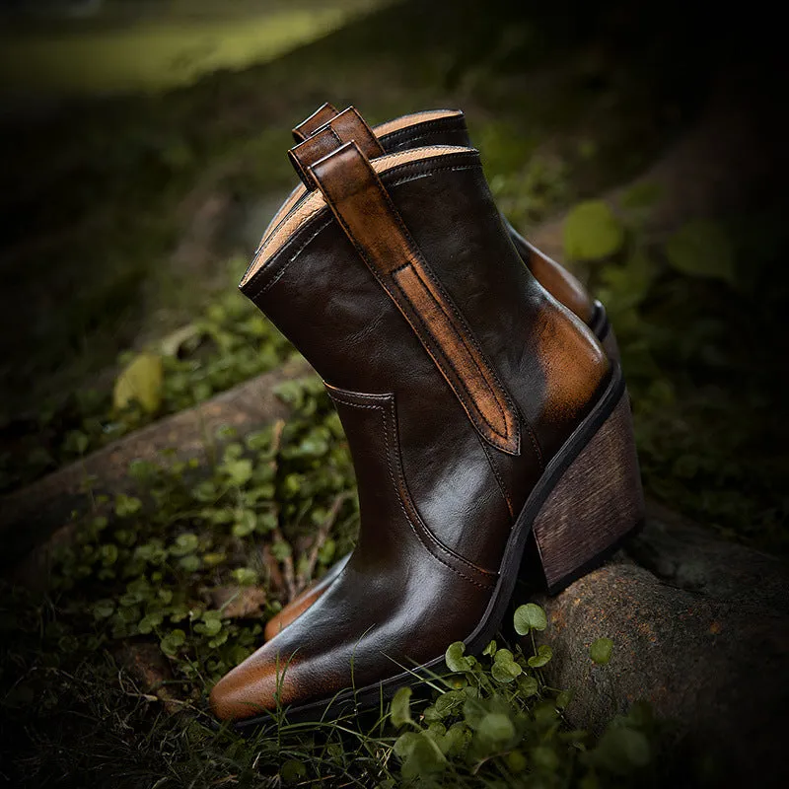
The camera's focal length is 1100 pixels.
Question: distance the boot sole located at (558, 547) and the leather pull strap located at (416, 290)
A: 9.0 inches
B: 6.0 inches
Answer: B

Question: Is the separation between the spot at pixel (367, 294) and the camera under 30 inches?
A: Yes
B: No
Answer: A

Question: Is the spot at pixel (210, 483) in front of the leather pull strap located at (416, 290), as seen from the camera?
A: Yes
B: No
Answer: B

Question: Between the spot at pixel (433, 209) and the spot at pixel (407, 245), what's the distance?
A: 1.7 inches
B: 0.8 inches
Answer: B

Question: Give the depth of the spot at pixel (433, 209) relative to the camera.
A: 14.5 inches
B: 20.8 inches
Answer: B

